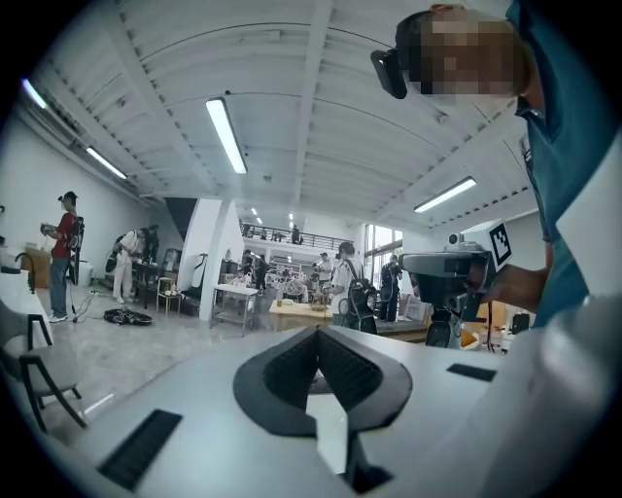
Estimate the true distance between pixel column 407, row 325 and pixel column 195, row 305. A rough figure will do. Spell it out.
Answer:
sixteen feet
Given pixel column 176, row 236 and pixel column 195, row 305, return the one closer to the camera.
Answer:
pixel column 195, row 305
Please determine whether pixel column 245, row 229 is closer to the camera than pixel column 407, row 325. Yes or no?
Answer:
no
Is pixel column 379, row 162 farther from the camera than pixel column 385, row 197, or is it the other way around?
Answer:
pixel column 385, row 197
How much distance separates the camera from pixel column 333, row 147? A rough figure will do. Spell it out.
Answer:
six feet
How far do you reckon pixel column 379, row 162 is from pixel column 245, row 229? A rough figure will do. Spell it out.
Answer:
sixteen feet
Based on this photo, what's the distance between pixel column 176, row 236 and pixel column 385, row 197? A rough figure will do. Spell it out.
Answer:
twenty feet
